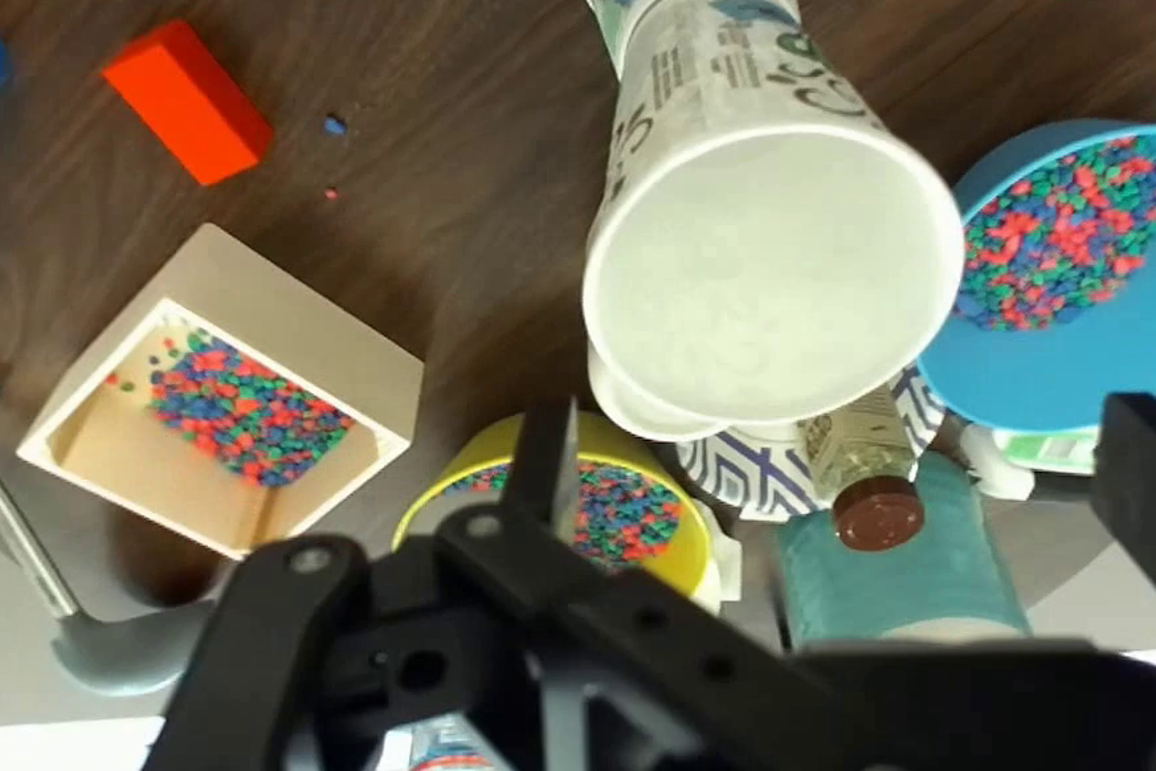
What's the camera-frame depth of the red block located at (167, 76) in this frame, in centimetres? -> approx. 39.0 cm
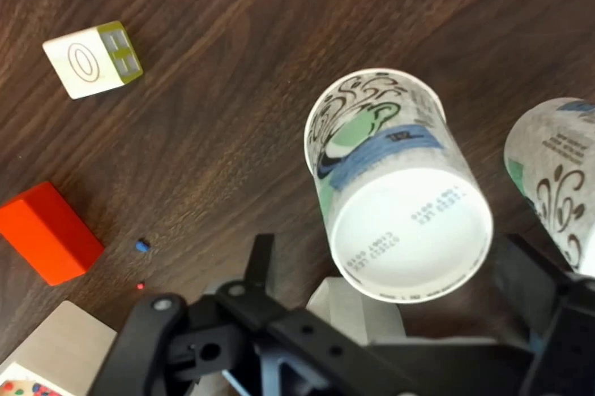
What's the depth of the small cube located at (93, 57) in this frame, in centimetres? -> approx. 21.2 cm
